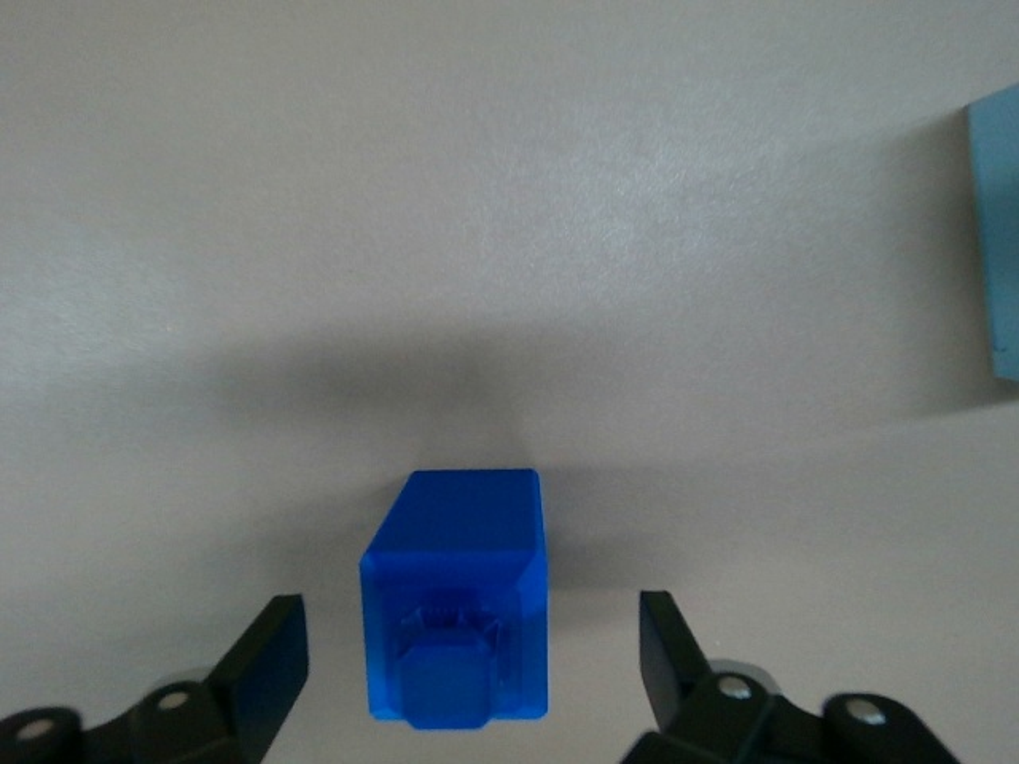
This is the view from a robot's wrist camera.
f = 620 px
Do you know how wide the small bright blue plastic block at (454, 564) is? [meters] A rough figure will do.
approximately 0.04 m

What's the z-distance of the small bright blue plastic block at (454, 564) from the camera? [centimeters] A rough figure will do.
approximately 15 cm

